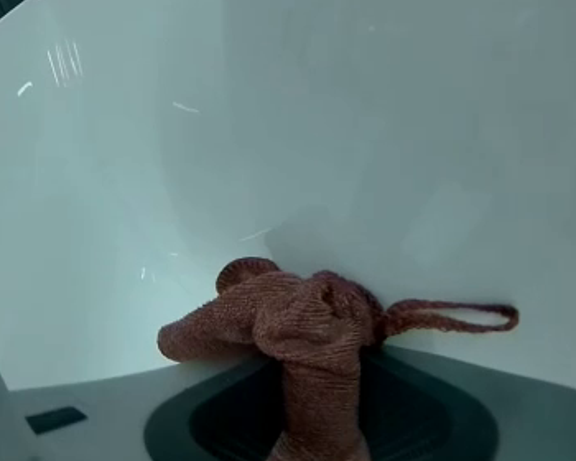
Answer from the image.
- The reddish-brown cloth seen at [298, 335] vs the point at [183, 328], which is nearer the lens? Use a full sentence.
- The nearer to the camera, of the reddish-brown cloth seen at [298, 335] and the point at [183, 328], is the reddish-brown cloth seen at [298, 335].
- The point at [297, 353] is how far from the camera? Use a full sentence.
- From the viewpoint of this photo, the point at [297, 353] is 8.5 cm away.
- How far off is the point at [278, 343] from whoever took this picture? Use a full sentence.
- Along the camera's viewing axis, the point at [278, 343] is 8.8 cm out.
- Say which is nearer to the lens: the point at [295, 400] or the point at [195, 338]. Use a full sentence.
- Of the point at [295, 400] and the point at [195, 338], the camera is closer to the point at [295, 400].
